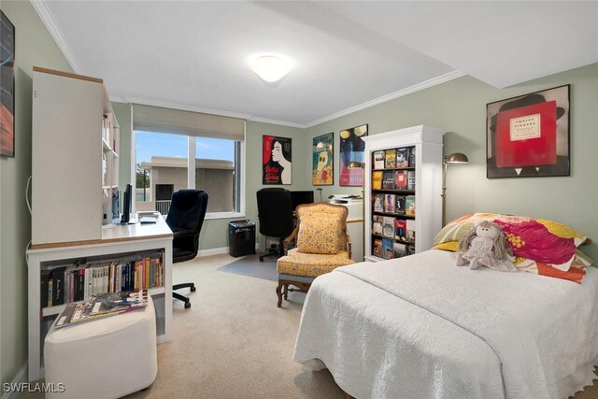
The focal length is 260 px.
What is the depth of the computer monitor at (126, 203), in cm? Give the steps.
Edges: (129, 183), (124, 223)
Real span ≈ 38.4 cm
Span in pixels = √((129 - 124)² + (223 - 183)²) = 40 px
Depth = focal length · real span / span in pixels = 260 · 38.4 / 40 = 249.6 cm
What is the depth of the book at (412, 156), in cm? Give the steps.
Edges: (412, 146), (412, 167)
Real span ≈ 24.0 cm
Span in pixels = 167 - 146 = 21 px
Depth = focal length · real span / span in pixels = 260 · 24.0 / 21 = 297.1 cm
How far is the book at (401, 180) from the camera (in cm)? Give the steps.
Edges: (401, 170), (401, 189)
Real span ≈ 22.7 cm
Span in pixels = 189 - 170 = 19 px
Depth = focal length · real span / span in pixels = 260 · 22.7 / 19 = 310.6 cm
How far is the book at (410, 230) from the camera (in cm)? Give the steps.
Edges: (410, 219), (410, 242)
Real span ≈ 26.1 cm
Span in pixels = 242 - 219 = 23 px
Depth = focal length · real span / span in pixels = 260 · 26.1 / 23 = 295.0 cm
